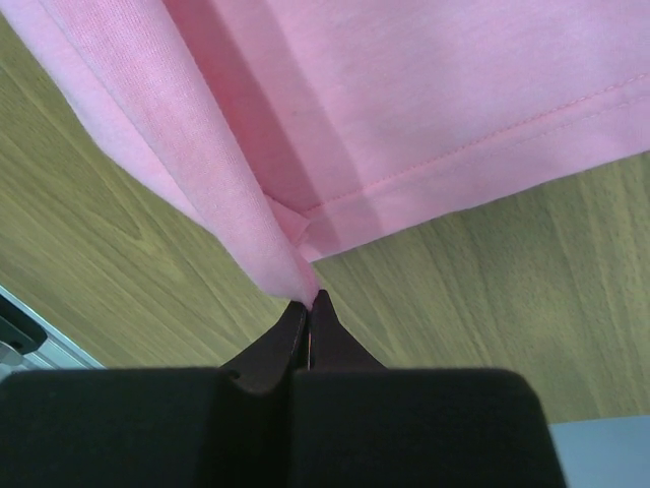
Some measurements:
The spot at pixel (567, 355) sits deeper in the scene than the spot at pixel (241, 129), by 1.8 inches.
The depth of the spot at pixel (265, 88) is 5.3 inches.
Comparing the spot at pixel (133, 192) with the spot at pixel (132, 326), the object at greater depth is the spot at pixel (132, 326).
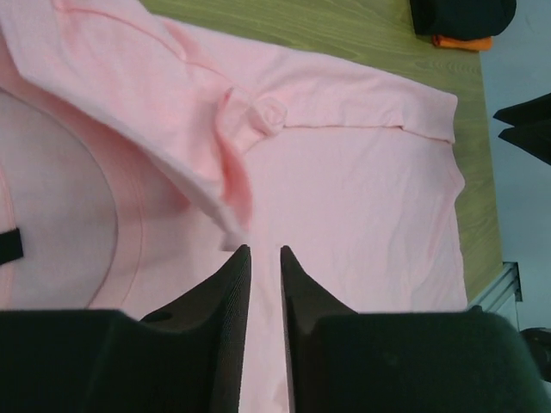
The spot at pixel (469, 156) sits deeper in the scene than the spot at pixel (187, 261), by 14.5 inches.
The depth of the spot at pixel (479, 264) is 24.7 inches.
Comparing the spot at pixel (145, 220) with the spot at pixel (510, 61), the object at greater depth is the spot at pixel (510, 61).
